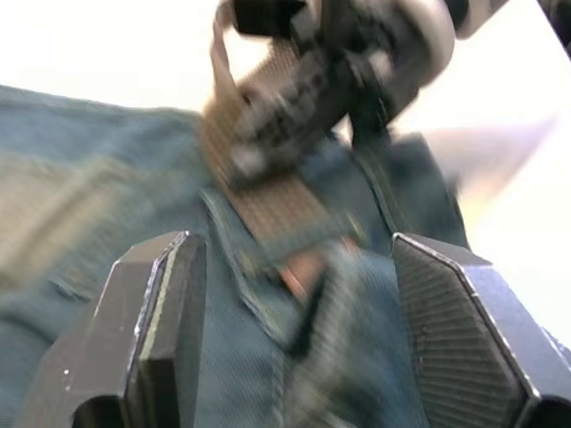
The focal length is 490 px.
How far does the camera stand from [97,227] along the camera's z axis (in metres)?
0.263

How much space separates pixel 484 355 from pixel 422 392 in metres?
0.024

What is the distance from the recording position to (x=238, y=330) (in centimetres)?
19.8

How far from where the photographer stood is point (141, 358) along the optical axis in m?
0.058

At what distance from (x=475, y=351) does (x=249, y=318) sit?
0.145m

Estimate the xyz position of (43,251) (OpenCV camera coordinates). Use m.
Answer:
(-0.130, 0.020, 0.252)

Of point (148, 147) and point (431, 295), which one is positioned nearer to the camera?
point (431, 295)

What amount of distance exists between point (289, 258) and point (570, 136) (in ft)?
0.684

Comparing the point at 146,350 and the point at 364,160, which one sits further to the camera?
the point at 364,160

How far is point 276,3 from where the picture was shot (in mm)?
261

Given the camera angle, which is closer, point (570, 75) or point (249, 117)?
point (249, 117)

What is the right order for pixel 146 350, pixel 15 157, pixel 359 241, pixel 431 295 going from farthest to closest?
pixel 15 157
pixel 359 241
pixel 431 295
pixel 146 350

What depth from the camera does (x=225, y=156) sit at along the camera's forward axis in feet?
0.838

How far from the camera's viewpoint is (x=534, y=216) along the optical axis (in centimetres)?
25.1

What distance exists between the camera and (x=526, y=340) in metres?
0.063

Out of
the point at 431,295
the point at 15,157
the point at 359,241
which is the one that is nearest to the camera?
the point at 431,295

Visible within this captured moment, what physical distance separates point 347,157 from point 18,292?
0.176 m

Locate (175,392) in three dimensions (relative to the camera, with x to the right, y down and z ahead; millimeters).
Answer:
(-14, 22, 60)

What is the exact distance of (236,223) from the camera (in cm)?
23.7

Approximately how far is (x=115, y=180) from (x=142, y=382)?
9.71 inches

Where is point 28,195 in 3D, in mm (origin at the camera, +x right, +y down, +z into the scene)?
(-154, -11, 283)

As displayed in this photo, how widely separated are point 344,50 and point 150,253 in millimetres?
185

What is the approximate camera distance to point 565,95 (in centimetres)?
35.2
